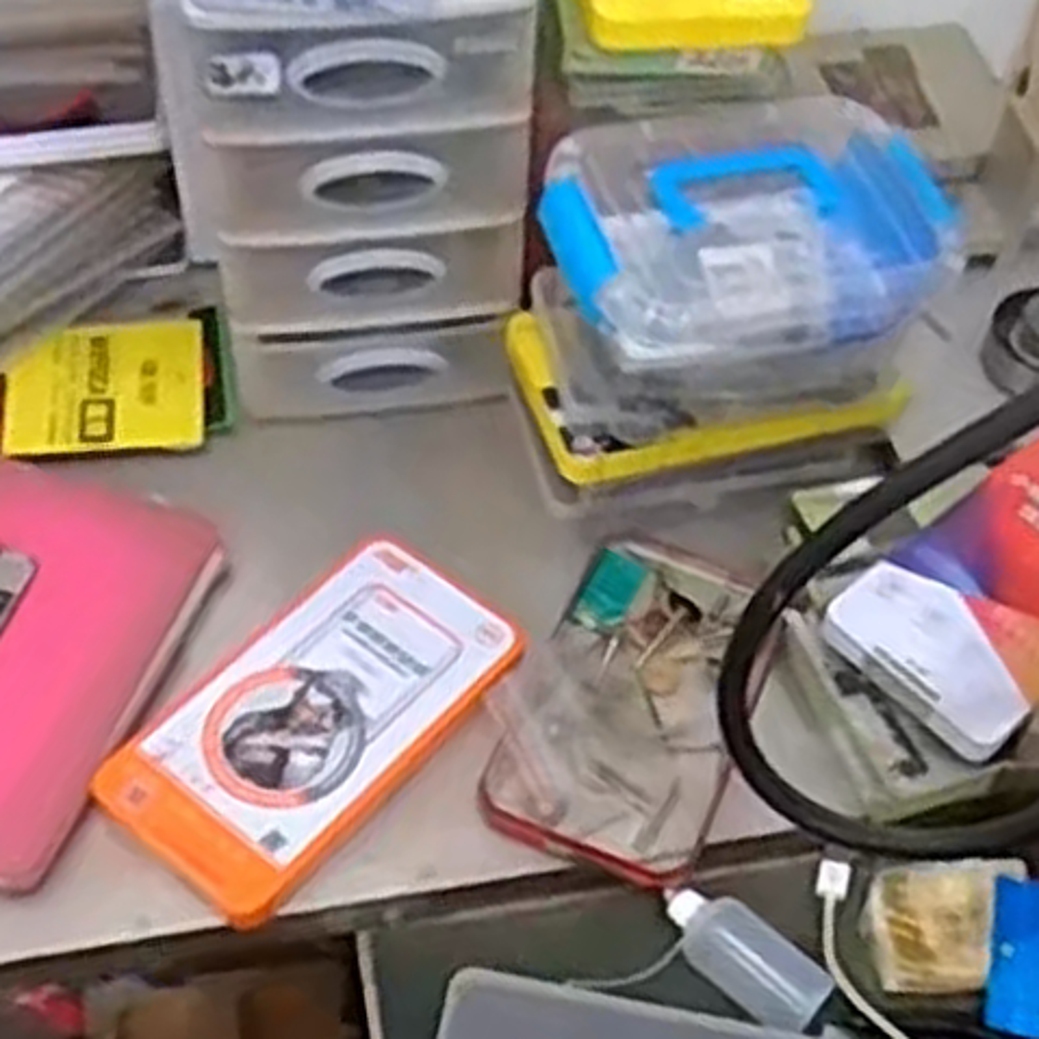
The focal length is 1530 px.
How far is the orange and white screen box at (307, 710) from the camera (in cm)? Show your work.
Edges: (445, 575), (161, 862)
Physical size ≈ 19.0 cm
Size in pixels = sqrt((445 - 161)^2 + (862 - 575)^2) = 404 px
Depth = focal length * physical size / size in pixels = 1530 * 19.0 / 404 = 72.0 cm
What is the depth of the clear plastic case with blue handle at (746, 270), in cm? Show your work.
Edges: (563, 295), (960, 216)
Physical size ≈ 19.6 cm
Size in pixels = sqrt((960 - 563)^2 + (295 - 216)^2) = 405 px
Depth = focal length * physical size / size in pixels = 1530 * 19.6 / 405 = 74.0 cm
